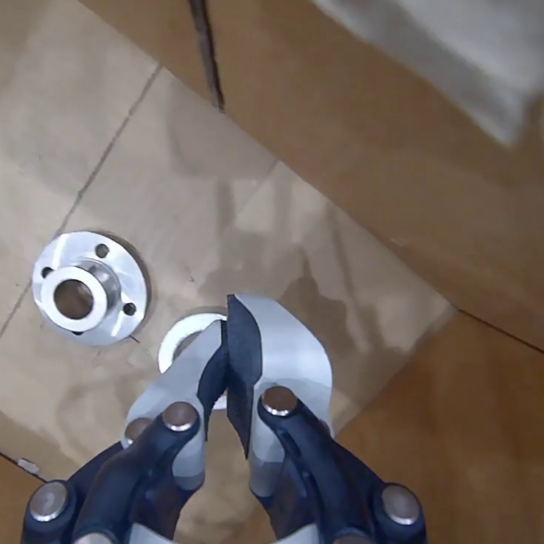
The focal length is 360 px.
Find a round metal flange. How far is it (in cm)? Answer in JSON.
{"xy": [90, 286], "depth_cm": 15.7}
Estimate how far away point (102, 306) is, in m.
0.16
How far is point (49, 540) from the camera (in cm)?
6.3
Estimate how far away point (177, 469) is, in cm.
8.0
